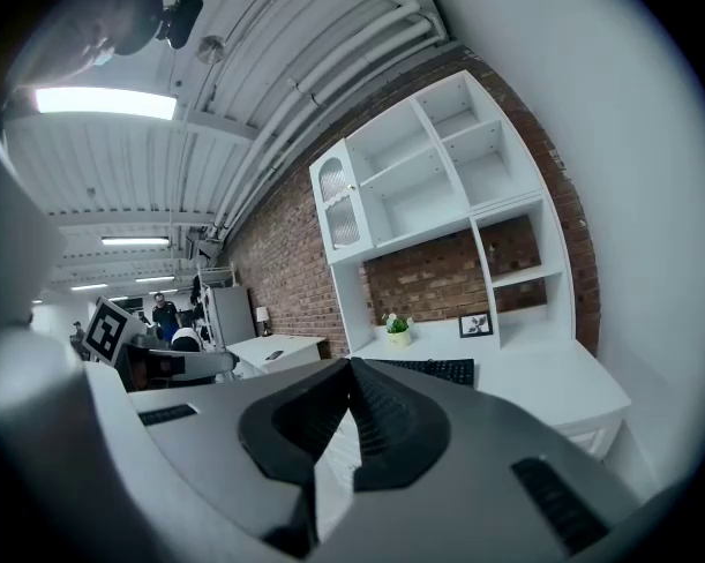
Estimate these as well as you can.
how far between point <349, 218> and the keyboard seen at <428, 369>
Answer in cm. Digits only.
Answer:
73
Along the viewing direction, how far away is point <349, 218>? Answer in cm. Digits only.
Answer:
83
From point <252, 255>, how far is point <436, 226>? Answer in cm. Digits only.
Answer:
251
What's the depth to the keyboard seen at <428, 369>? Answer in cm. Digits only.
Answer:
51
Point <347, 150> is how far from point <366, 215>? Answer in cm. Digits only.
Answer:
40
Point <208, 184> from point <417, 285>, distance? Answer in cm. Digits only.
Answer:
290
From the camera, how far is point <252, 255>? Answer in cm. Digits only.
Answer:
235
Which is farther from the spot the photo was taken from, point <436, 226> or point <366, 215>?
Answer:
point <366, 215>
